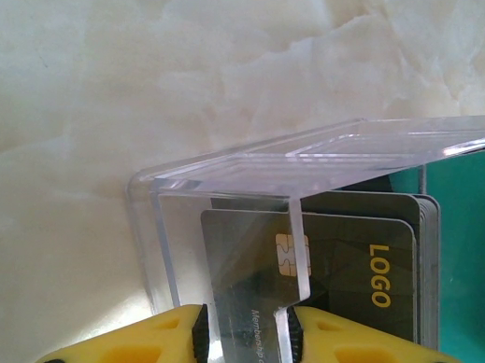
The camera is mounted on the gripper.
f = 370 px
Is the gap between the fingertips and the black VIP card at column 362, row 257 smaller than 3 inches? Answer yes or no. yes
